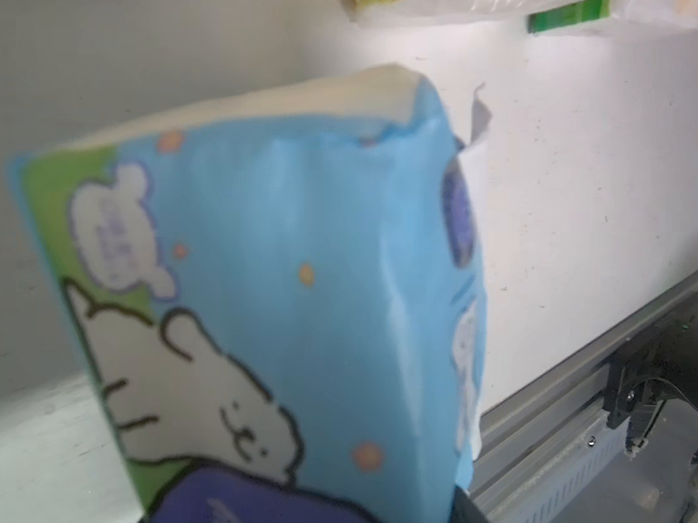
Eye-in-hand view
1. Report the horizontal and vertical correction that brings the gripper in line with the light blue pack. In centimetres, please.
Left 0.5 centimeters / up 7.2 centimeters.
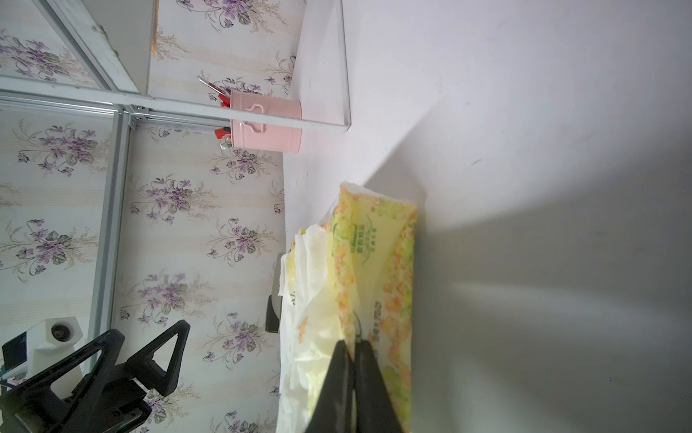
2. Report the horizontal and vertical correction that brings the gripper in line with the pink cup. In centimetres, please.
Left 17.1 centimeters / up 1.3 centimeters.
